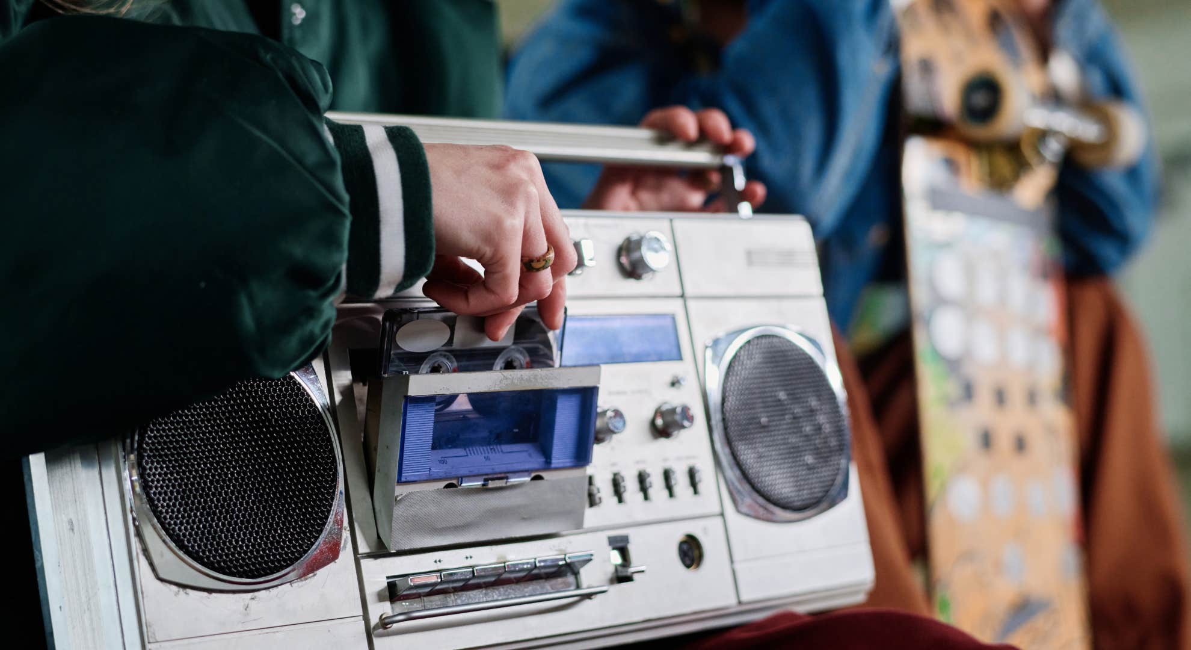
the silver boom box body or the chrome trim strip larger	the silver boom box body
the chrome speaker ring near column 210, row 578 physical width	10 centimetres
larger camera distance the chrome trim strip or the metal carrying handle near column 577, row 143	the metal carrying handle
